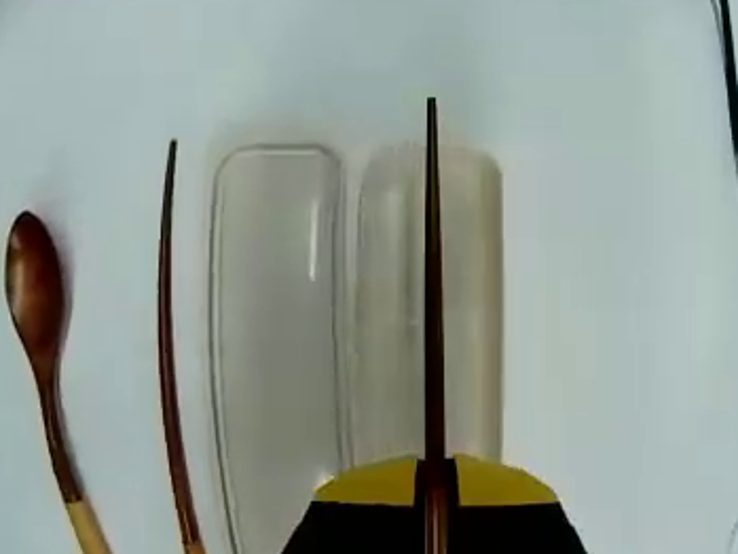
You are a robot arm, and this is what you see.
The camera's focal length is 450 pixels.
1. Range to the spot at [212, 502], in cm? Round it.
17 cm
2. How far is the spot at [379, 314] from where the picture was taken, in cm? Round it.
17 cm
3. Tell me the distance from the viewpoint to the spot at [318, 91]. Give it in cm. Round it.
18 cm
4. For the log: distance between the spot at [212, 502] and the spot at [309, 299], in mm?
99 mm
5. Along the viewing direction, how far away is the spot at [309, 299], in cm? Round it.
17 cm
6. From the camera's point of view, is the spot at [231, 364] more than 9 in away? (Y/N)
N
